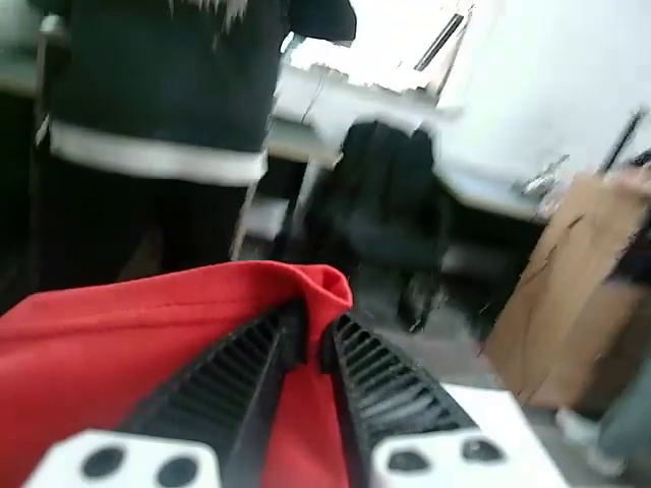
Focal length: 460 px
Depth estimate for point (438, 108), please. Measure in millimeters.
~2123 mm
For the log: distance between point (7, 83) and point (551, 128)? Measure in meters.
~2.16 m
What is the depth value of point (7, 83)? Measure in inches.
~50 in
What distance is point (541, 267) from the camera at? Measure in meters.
~1.81 m
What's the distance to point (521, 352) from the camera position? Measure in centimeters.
~184 cm
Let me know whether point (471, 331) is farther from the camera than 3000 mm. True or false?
false
